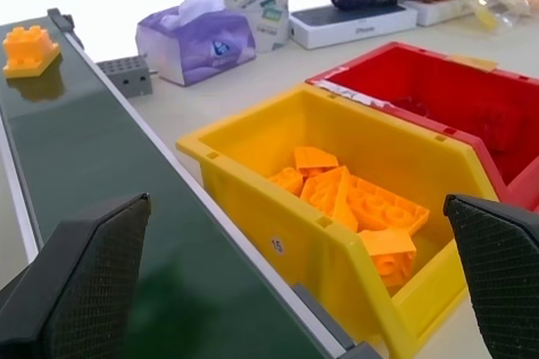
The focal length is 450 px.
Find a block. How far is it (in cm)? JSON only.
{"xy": [30, 50], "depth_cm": 42.6}
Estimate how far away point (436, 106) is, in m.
0.396
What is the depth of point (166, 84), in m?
0.558
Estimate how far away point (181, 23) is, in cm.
54.5
